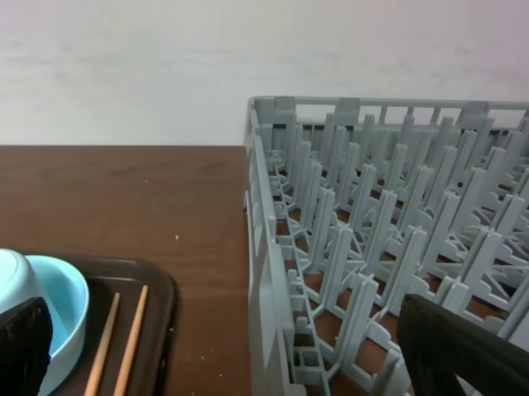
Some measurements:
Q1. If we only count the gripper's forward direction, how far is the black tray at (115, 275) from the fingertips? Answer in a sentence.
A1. In the gripper's forward direction, the gap from the tips to the black tray measures 205 millimeters.

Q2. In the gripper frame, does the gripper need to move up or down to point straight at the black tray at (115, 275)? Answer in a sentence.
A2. For pointing at the black tray at (115, 275), the required vertical shift in gripper coordinates is down.

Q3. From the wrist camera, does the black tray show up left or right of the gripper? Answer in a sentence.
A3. Relative to my fingers, the black tray is on my left.

